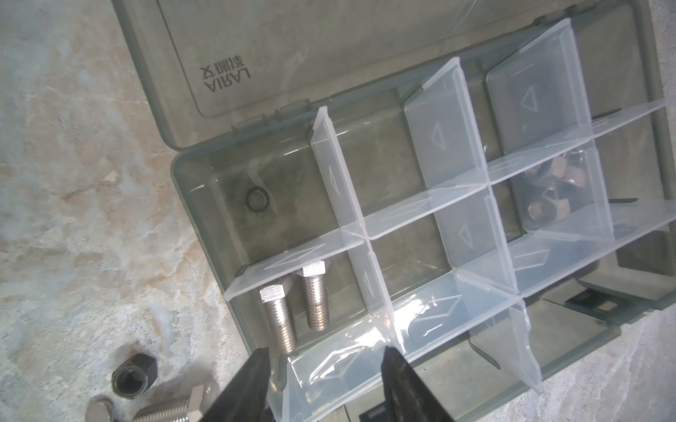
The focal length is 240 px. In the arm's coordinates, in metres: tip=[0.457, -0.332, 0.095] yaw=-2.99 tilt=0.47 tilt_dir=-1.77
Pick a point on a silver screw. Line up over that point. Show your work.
Silver screw: at (313, 283)
Where the gripper would land: (307, 302)
Gap right in the picture ≈ 0.004 m
Gap up in the picture ≈ 0.013 m
Picture right, in the arm's axes = (cos(yaw), sin(yaw)) = (cos(-2.99), sin(-2.99)) = (-0.989, -0.151)
Picture up, in the arm's axes = (-sin(yaw), cos(yaw)) = (0.151, -0.989)
Move = gap right * picture right + gap up * picture up = 0.004 * (-0.989, -0.151) + 0.013 * (0.151, -0.989) = (-0.002, -0.013) m
Goal = tip + move = (0.457, -0.332) + (-0.002, -0.013) = (0.455, -0.345) m
Distance to move = sqrt((-0.002)^2 + (-0.013)^2) = 0.013 m
Lined up already (within 0.02 m)? 0.013 < 0.02, so yes
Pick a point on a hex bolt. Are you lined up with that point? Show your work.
Hex bolt: at (275, 292)
Where the gripper would land: (307, 302)
Gap right in the picture ≈ -0.020 m
Gap up in the picture ≈ 0.011 m
Picture right, in the arm's axes = (cos(yaw), sin(yaw)) = (cos(-2.99), sin(-2.99)) = (-0.989, -0.151)
Picture up, in the arm's axes = (-sin(yaw), cos(yaw)) = (0.151, -0.989)
Move = gap right * picture right + gap up * picture up = -0.020 * (-0.989, -0.151) + 0.011 * (0.151, -0.989) = (0.021, -0.008) m
Goal = tip + move = (0.457, -0.332) + (0.021, -0.008) = (0.478, -0.340) m
Distance to move = sqrt(0.021^2 + (-0.008)^2) = 0.022 m
Lined up (within 0.02 m)? 0.022 >= 0.02, so no
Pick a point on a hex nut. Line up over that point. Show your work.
Hex nut: at (135, 375)
Where the gripper would land: (307, 302)
Gap right in the picture ≈ -0.111 m
Gap up in the picture ≈ -0.043 m
Picture right, in the arm's axes = (cos(yaw), sin(yaw)) = (cos(-2.99), sin(-2.99)) = (-0.989, -0.151)
Picture up, in the arm's axes = (-sin(yaw), cos(yaw)) = (0.151, -0.989)
Move = gap right * picture right + gap up * picture up = -0.111 * (-0.989, -0.151) + (-0.043) * (0.151, -0.989) = (0.103, 0.059) m
Goal = tip + move = (0.457, -0.332) + (0.103, 0.059) = (0.560, -0.273) m
Distance to move = sqrt(0.103^2 + 0.059^2) = 0.119 m
Lined up already (within 0.02 m)? 0.119 >= 0.02, so no
